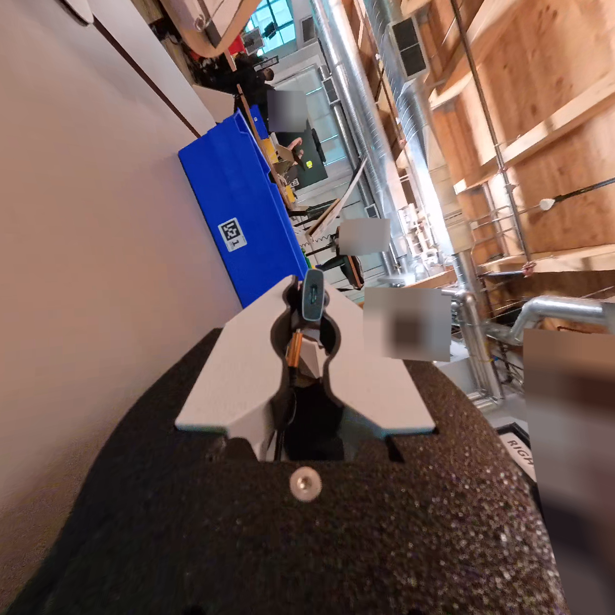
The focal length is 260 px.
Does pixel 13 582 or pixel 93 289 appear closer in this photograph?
pixel 13 582

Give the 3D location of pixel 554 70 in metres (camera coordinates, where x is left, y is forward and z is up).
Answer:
(-2.262, 2.362, 2.165)

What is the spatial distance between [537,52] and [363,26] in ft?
12.30

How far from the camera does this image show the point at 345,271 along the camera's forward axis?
329.5cm

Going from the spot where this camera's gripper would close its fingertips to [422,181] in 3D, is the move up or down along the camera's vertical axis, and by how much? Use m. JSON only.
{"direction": "up", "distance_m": 1.764}

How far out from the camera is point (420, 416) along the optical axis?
0.07 m

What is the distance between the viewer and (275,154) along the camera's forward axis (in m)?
3.55

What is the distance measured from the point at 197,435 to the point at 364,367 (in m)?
0.05

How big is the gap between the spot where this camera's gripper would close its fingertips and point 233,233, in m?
0.26

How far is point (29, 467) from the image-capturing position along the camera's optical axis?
0.10m

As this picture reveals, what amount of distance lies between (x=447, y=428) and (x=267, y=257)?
331 millimetres

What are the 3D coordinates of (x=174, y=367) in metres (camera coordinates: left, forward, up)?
(0.041, 0.080, -0.019)

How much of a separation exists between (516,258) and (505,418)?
2.19 meters

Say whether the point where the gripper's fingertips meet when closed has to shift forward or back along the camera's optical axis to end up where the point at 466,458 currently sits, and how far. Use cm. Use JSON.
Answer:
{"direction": "back", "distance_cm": 9.5}

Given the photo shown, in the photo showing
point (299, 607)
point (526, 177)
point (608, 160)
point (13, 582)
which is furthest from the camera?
point (526, 177)

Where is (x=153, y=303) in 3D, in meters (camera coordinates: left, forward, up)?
(0.120, 0.201, 0.003)

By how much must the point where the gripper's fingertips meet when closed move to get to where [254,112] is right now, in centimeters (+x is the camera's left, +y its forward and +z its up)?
(62.5, 290.6, 229.6)

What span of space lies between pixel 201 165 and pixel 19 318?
31.3cm

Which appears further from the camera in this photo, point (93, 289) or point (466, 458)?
point (93, 289)

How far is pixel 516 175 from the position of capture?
3.16m

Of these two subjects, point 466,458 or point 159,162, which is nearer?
point 466,458

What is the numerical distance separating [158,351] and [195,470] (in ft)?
0.53

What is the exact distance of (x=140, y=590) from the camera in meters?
0.04

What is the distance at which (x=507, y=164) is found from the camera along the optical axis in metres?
2.85

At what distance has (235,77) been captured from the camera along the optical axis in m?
3.06

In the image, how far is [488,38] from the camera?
2708 mm

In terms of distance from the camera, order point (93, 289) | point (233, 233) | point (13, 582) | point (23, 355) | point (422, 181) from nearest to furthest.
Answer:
point (13, 582) < point (23, 355) < point (93, 289) < point (233, 233) < point (422, 181)
